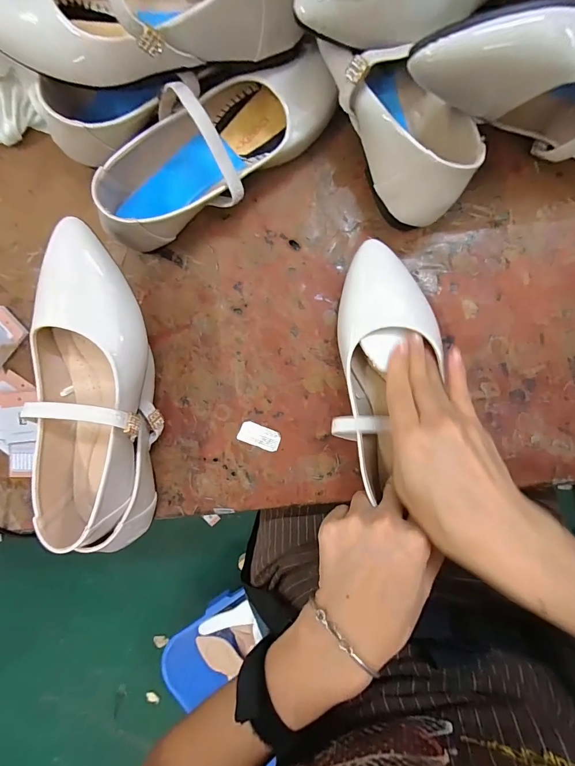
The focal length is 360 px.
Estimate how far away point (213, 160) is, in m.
0.264
